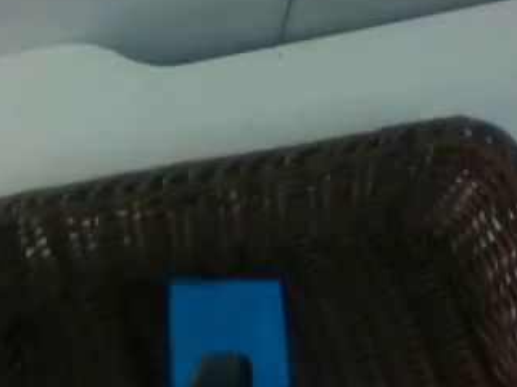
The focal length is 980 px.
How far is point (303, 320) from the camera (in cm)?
48.5
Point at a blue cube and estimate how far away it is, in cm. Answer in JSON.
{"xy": [224, 332], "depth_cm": 42.0}
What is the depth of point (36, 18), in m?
0.53
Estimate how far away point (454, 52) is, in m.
0.59
